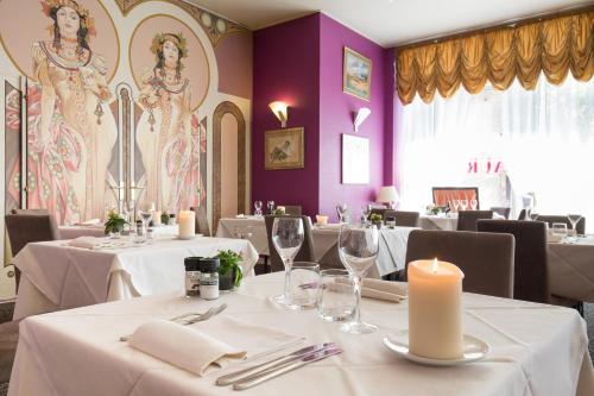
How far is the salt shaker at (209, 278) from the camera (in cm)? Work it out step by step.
Edges: (209, 257), (209, 300)
Actual size: about 11.1 cm
Size in the image = 300 - 257 = 43 px
Focal length: about 440 px
Distance from the camera = focal length * actual size / size in the image = 440 * 11.1 / 43 = 113.6 cm
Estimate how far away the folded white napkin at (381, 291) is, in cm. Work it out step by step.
Edges: (361, 288), (407, 293)
Actual size: about 12.3 cm
Size in the image = sqrt((407 - 361)^2 + (293 - 288)^2) = 46 px
Distance from the camera = focal length * actual size / size in the image = 440 * 12.3 / 46 = 117.7 cm
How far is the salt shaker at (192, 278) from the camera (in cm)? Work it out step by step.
Edges: (192, 256), (191, 296)
Actual size: about 10.7 cm
Size in the image = sqrt((192 - 191)^2 + (296 - 256)^2) = 40 px
Distance from the camera = focal length * actual size / size in the image = 440 * 10.7 / 40 = 117.7 cm
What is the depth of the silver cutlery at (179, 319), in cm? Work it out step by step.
Edges: (119, 338), (225, 309)
Actual size: about 24.0 cm
Size in the image = sqrt((225 - 119)^2 + (338 - 309)^2) = 110 px
Distance from the camera = focal length * actual size / size in the image = 440 * 24.0 / 110 = 96.0 cm
